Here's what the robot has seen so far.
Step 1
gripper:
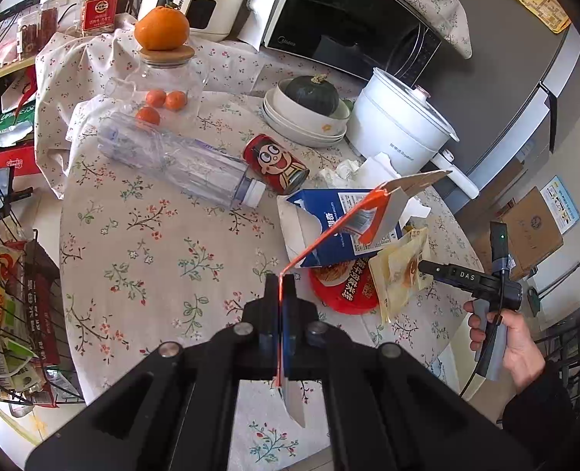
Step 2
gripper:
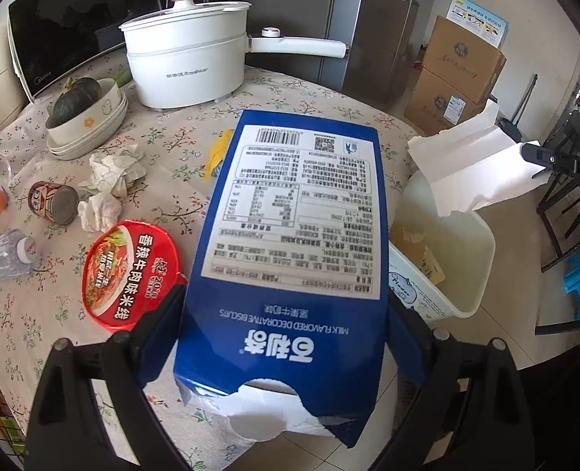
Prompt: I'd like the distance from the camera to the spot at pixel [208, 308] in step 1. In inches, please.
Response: 8

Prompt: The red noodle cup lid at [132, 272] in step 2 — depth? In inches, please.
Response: 7

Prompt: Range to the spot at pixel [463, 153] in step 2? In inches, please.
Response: 7

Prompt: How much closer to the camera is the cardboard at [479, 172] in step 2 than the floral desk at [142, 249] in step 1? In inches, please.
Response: 2

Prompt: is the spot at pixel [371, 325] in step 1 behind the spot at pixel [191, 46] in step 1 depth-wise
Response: No.

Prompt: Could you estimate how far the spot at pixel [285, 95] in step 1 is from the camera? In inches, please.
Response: 14

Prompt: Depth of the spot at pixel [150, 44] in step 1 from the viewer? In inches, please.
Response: 8

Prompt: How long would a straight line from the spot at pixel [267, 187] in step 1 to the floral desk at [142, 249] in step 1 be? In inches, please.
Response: 7

